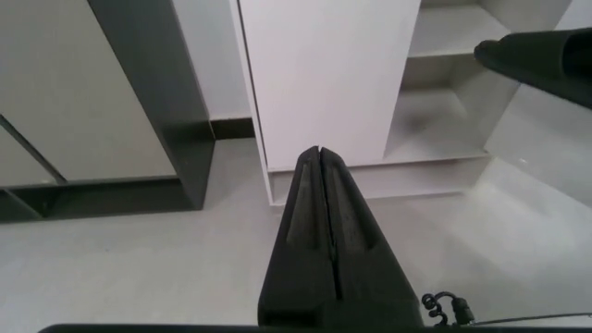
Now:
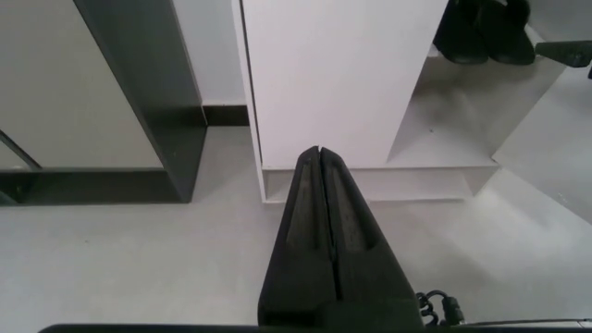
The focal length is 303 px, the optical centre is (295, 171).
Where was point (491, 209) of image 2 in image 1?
[490, 199]
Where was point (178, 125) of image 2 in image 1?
[188, 136]
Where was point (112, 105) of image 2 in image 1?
[130, 117]
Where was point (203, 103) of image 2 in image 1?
[210, 118]
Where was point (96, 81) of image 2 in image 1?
[117, 96]
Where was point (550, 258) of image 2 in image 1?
[552, 242]
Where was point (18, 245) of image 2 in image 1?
[45, 256]
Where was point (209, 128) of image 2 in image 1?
[217, 141]
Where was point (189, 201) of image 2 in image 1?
[201, 208]
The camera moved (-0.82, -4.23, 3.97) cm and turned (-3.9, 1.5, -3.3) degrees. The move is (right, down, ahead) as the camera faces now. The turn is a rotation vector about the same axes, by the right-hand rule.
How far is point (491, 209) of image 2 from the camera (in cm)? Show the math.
Same point in image 1: (490, 199)
Lens distortion: small
Without the rotation = (490, 199) rotated by (3.9, -1.5, 3.3) degrees = (477, 189)
Parallax in y = 189 - 209 = -20 px
Pixels from centre = 189 - 171 = 18 px
Depth = (focal length * move down - pixels from centre * move ahead) / parallax = (303 * (-4.23) - 18 * 3.97) / (-20) = (-1281.69 - 71.46) / (-20) = -1353.15 / (-20) = 67.7 cm
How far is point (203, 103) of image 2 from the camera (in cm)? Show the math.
Same point in image 1: (210, 118)
Lens distortion: small
Without the rotation = (210, 118) rotated by (3.9, -1.5, 3.3) degrees = (204, 91)
Parallax in y = 91 - 103 = -12 px
Pixels from centre = 91 - 171 = -80 px
Depth = (focal length * move down - pixels from centre * move ahead) / parallax = (303 * (-4.23) - (-80) * 3.97) / (-12) = (-1281.69 - (-317.6)) / (-12) = -964.09 / (-12) = 80.3 cm
